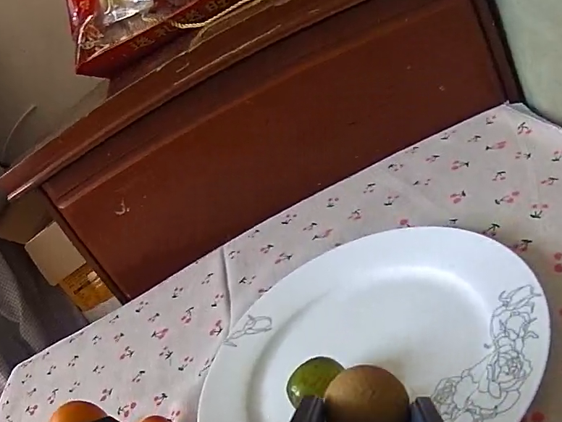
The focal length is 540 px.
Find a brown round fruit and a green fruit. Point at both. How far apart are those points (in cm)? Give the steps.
Brown round fruit: pixel (368, 404), depth ~ 13.7 cm
Green fruit: pixel (311, 375), depth ~ 26.3 cm
Difference in the image plane ~ 3.0 cm
Depth difference = 26.3 - 13.7 = 12.6 cm
Straight-line distance = sqrt(difference in the image plane**2 + depth difference**2) = sqrt(3.0**2 + 12.6**2) = 13.0 cm
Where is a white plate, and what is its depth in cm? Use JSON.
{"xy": [440, 307], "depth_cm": 30.2}
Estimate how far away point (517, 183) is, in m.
0.366
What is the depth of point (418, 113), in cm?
46.4
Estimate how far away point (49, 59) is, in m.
0.718
